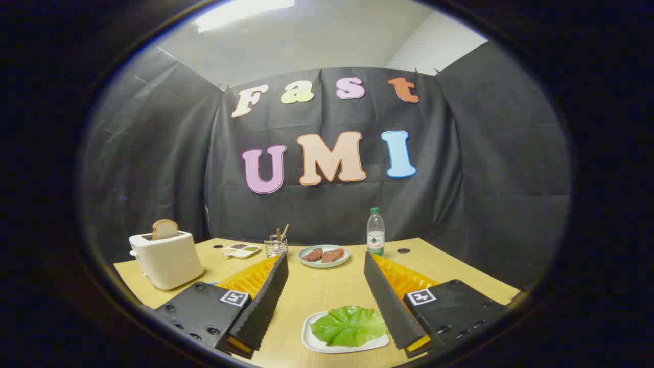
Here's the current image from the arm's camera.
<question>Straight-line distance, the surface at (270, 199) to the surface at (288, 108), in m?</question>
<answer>Around 0.720 m.</answer>
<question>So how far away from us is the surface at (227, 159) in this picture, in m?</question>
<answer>Around 1.015 m.</answer>
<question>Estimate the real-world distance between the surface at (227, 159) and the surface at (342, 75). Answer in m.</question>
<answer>Around 1.120 m.</answer>
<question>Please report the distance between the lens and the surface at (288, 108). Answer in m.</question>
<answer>Around 1.000 m.</answer>
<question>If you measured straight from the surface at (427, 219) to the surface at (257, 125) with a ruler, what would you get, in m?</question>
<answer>Around 1.293 m.</answer>
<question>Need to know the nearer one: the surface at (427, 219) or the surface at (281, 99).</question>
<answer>The surface at (427, 219).</answer>
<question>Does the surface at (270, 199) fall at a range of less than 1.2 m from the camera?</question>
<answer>Yep.</answer>
